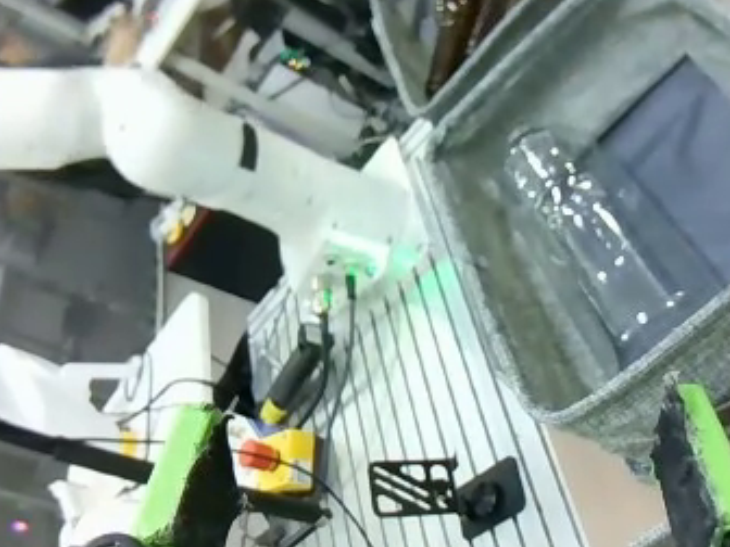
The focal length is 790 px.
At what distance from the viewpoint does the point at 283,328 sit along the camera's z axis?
117.7 centimetres

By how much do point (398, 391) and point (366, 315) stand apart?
0.143 m

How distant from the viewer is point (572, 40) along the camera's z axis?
550mm

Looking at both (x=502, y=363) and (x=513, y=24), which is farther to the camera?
(x=513, y=24)

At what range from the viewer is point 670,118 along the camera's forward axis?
0.525m

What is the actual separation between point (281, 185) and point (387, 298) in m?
0.195

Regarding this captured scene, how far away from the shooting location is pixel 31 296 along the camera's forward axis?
400.5 cm

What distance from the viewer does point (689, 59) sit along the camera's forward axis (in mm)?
522

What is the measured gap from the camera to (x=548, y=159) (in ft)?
1.833

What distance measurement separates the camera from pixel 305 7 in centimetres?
254.5

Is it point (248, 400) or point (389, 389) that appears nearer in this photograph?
point (389, 389)

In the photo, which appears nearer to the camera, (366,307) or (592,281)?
(592,281)

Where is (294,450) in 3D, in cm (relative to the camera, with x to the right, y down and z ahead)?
(-9.1, 22.4, 98.8)

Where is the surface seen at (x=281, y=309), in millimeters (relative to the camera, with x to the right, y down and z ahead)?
(-128, 55, 1202)

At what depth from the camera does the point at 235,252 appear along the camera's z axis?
247.7 cm

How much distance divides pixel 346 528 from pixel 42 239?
3.798 m

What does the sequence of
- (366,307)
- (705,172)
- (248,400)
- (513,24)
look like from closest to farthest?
(705,172) → (513,24) → (366,307) → (248,400)

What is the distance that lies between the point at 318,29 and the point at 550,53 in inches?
82.23

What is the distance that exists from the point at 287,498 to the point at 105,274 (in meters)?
3.914

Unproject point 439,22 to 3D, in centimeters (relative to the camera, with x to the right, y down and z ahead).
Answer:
(7.5, -25.7, 78.4)

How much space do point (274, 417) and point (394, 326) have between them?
245 millimetres

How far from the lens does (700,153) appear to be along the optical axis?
1.622ft

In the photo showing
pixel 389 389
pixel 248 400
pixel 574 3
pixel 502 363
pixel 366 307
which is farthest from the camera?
pixel 248 400
